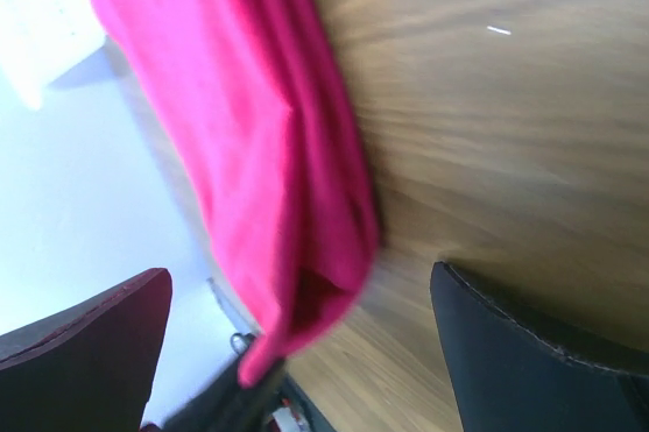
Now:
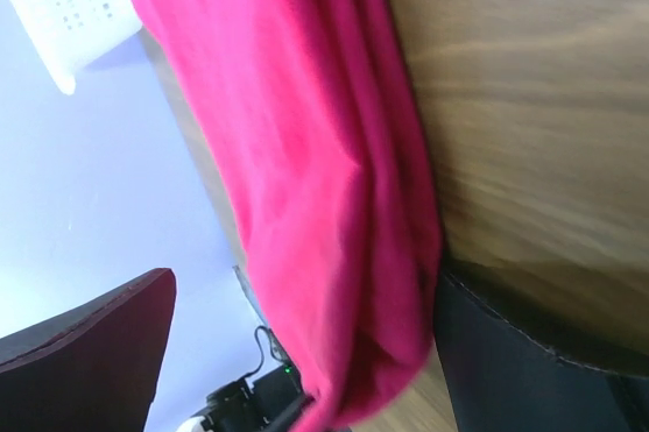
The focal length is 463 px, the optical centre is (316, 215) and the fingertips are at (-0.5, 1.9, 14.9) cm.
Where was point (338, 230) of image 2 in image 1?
[279, 168]
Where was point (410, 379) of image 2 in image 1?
[350, 302]
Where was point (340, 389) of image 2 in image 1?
[288, 315]
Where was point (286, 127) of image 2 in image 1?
[231, 93]
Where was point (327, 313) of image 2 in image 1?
[276, 246]
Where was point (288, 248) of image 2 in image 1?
[243, 207]
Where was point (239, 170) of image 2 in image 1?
[199, 152]
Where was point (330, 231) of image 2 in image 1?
[273, 173]
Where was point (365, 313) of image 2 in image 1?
[307, 246]
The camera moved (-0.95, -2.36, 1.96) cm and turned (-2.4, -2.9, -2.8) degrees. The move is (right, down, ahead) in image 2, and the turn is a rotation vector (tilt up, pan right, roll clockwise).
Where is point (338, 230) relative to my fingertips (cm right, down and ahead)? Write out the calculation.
In image 1: (279, 168)
Lens distortion: small
Without the rotation = (279, 168) rotated by (2.4, 2.9, 2.8) degrees = (305, 147)
Shift in y = 147 − 230 = -83 px
Pixels from centre = 147 − 215 = -68 px
Depth = (focal length × move down − pixels from centre × move ahead) / shift = (463 × (-2.36) − (-68) × 1.96) / (-83) = (-1092.68 − (-133.28)) / (-83) = -959.4 / (-83) = 11.6 cm
Right of the camera = (x − centre x) × depth / focal length = (338 − 316) × 11.6 / 463 = 0.6 cm
Down from the camera = (y − centre y) × depth / focal length = (230 − 215) × 11.6 / 463 = 0.4 cm
Offset = (right, down, depth) − fingertips = (0.6, 0.4, 11.6) − (-0.5, 1.9, 14.9) = (1.1, -1.5, -3.3) cm
Between the fingers? no
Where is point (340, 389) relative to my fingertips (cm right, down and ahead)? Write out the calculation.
In image 1: (288, 315)
Lens distortion: small
Without the rotation = (288, 315) rotated by (2.4, 2.9, 2.8) degrees = (307, 294)
Shift in y = 294 − 389 = -95 px
Pixels from centre = 294 − 215 = 79 px
Depth = (focal length × move down − pixels from centre × move ahead) / shift = (463 × (-2.36) − 79 × 1.96) / (-95) = (-1092.68 − 154.84) / (-95) = -1247.52 / (-95) = 13.1 cm
Right of the camera = (x − centre x) × depth / focal length = (340 − 316) × 13.1 / 463 = 0.7 cm
Down from the camera = (y − centre y) × depth / focal length = (389 − 215) × 13.1 / 463 = 4.9 cm
Offset = (right, down, depth) − fingertips = (0.7, 4.9, 13.1) − (-0.5, 1.9, 14.9) = (1.2, 3.0, -1.8) cm
Between the fingers? maybe
